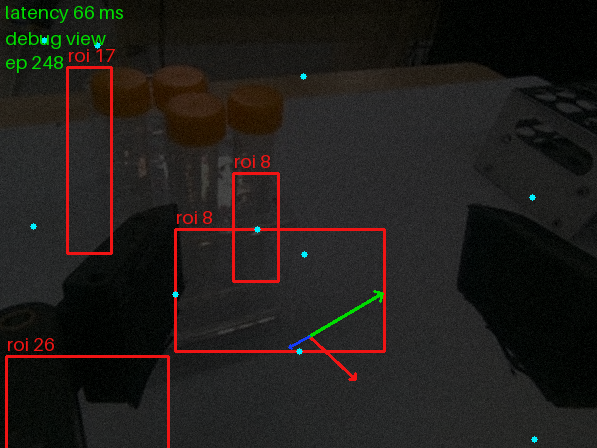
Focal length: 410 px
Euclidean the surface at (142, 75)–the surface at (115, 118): 1.9 cm.
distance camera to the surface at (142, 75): 14.9 cm.
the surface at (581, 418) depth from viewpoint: 20.4 cm.
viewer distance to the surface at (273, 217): 17.6 cm.
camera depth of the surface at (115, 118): 14.5 cm.
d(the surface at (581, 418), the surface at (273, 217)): 18.2 cm.
